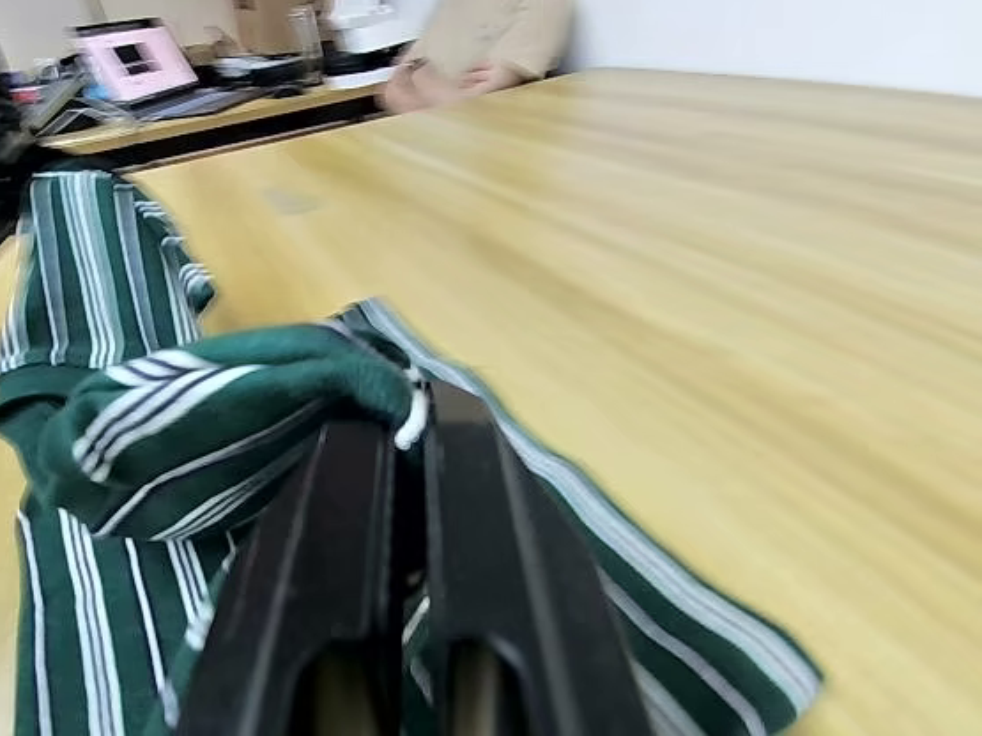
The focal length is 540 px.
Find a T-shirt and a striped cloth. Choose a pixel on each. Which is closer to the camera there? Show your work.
T-shirt: pixel (508, 18), depth: about 105.4 cm
Striped cloth: pixel (158, 434), depth: about 8.8 cm
Comparison: 8.8 < 105.4
Answer: striped cloth
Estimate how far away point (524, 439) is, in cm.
25.1
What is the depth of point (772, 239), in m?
0.374
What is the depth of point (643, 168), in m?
0.525
